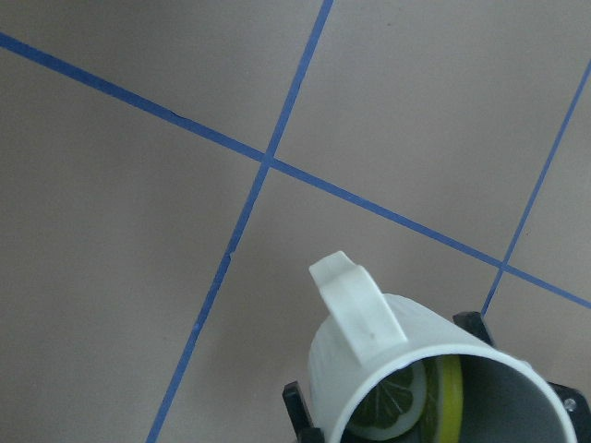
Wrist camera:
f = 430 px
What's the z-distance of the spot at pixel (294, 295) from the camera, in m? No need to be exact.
0.48 m
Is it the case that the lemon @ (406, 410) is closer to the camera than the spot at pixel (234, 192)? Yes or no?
yes
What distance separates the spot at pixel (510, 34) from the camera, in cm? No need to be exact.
53 cm
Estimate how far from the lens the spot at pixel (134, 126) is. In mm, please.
378 mm
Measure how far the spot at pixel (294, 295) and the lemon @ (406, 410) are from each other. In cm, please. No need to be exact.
28 cm
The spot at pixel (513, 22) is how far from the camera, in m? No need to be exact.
0.53 m
